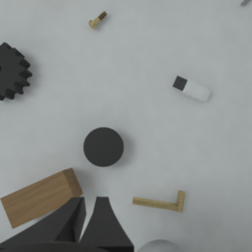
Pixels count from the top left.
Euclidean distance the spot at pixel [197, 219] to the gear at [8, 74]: 240 millimetres
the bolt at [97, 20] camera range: 242 millimetres
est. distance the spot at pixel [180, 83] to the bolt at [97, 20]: 109 millimetres
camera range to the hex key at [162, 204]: 220 millimetres
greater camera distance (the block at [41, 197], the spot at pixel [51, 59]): The spot at pixel [51, 59]
